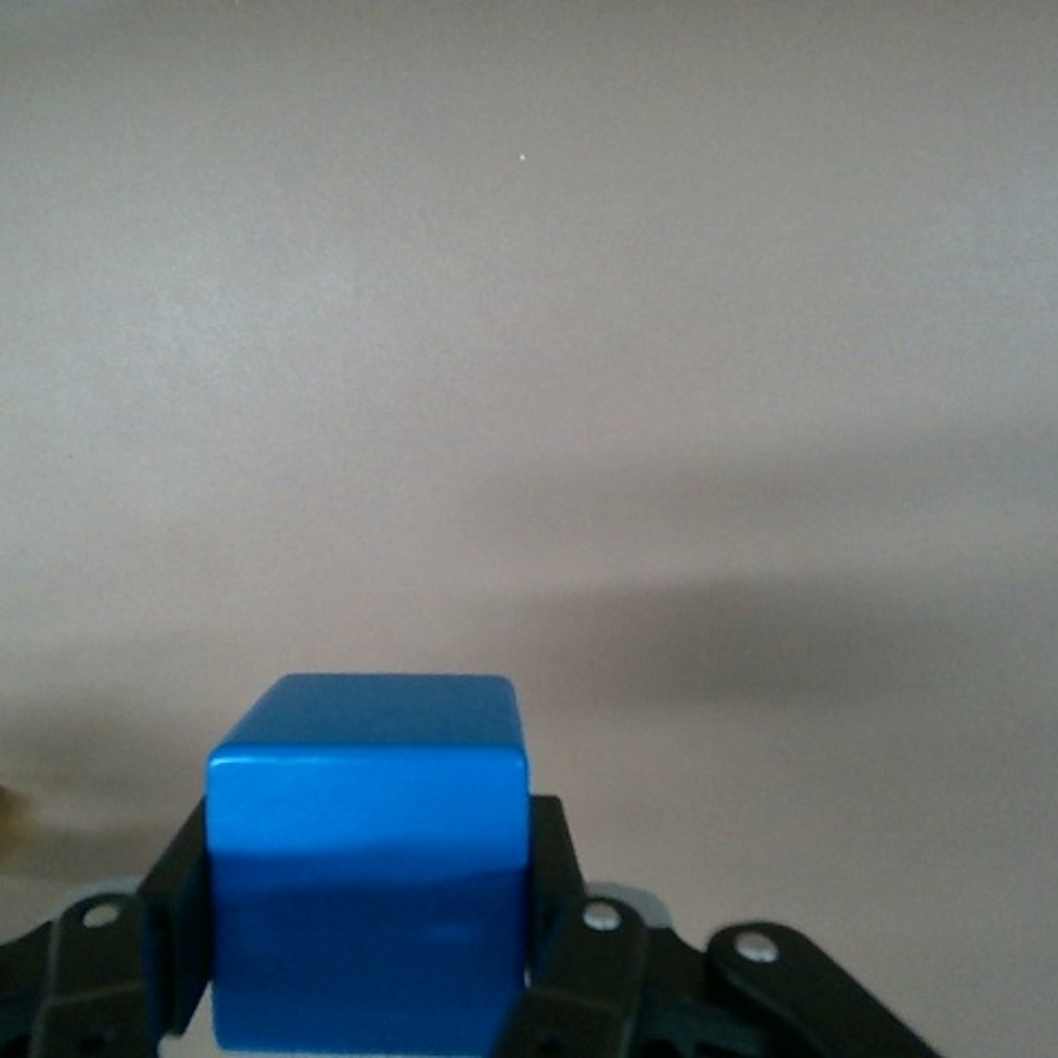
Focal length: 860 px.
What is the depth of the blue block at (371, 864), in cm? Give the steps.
Actual size ≈ 4.8 cm
Opposite edges: (212, 864), (525, 864)
Apparent size = 525 - 212 = 313 px
Distance from the camera = focal length · actual size / apparent size = 860 · 4.8 / 313 = 13.2 cm
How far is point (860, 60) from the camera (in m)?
0.315
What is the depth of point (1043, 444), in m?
0.330
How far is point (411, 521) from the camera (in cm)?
36.2
